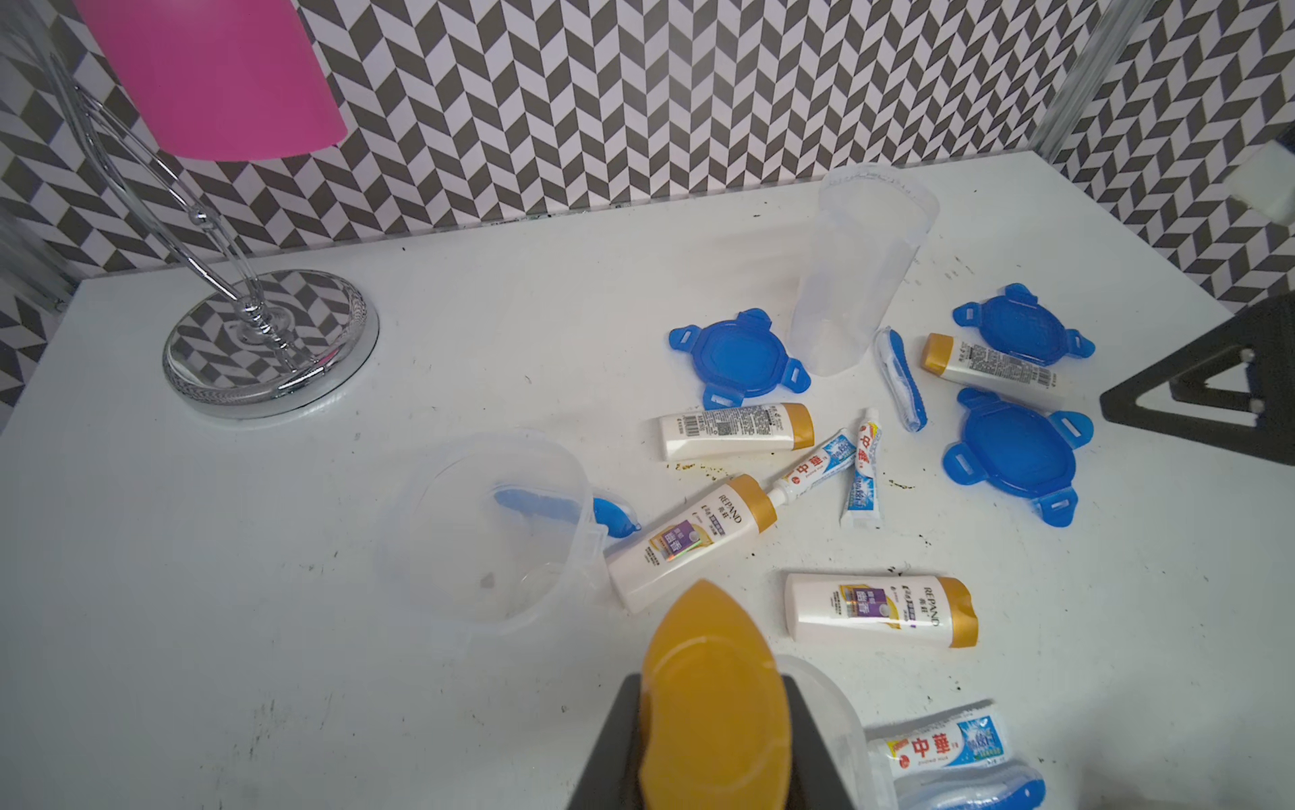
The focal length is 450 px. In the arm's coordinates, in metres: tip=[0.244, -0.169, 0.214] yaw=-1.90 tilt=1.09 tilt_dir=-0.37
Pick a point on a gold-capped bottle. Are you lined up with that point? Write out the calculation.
Gold-capped bottle: pixel (704, 630)
Where the gripper would land, going straight down: (688, 691)
Offset right in the picture ≈ 0.002 m
Offset up in the picture ≈ 0.007 m
Picture right, in the arm's axes = (cos(yaw), sin(yaw)) = (cos(-1.90), sin(-1.90)) = (-0.323, -0.946)
Picture up, in the arm's axes = (-sin(yaw), cos(yaw)) = (0.946, -0.323)
Move = offset right × picture right + offset up × picture up = 0.002 × (-0.323, -0.946) + 0.007 × (0.946, -0.323) = (0.006, -0.004) m
New position = tip + move = (0.244, -0.169) + (0.006, -0.004) = (0.250, -0.173) m
Length of the move = √(0.006² + (-0.004)²) = 0.007 m
Lined up (within 0.02 m)? 0.007 < 0.02, so yes
